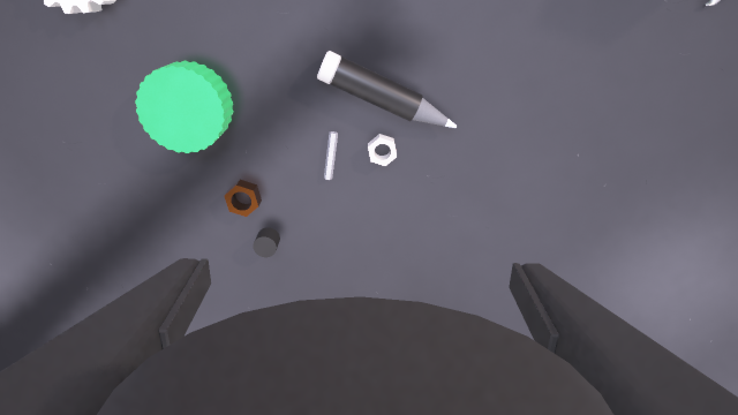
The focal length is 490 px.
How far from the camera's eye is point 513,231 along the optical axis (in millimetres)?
326

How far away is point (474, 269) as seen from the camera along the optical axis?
0.34 m

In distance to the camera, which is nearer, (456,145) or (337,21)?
(337,21)

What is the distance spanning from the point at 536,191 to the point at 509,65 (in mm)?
83

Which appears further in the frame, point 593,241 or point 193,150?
point 593,241

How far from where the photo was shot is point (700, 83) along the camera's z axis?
0.934 ft

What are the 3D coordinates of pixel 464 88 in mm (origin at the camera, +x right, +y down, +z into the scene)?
(56, -70, 287)

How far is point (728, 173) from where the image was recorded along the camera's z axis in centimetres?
30.7

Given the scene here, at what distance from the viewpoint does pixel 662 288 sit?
0.34 m

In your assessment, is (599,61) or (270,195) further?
(270,195)

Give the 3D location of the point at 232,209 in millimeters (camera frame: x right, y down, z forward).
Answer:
(-86, 1, 310)

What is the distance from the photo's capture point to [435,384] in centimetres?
3.9

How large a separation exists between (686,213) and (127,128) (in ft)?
1.18

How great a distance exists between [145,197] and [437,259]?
0.20m

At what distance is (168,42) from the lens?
0.28 metres

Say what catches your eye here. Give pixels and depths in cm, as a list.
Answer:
- nut (382, 158): 30.0 cm
- cap (183, 106): 27.4 cm
- marker (378, 90): 27.2 cm

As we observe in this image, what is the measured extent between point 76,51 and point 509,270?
0.988ft

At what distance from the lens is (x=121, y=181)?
0.31 meters
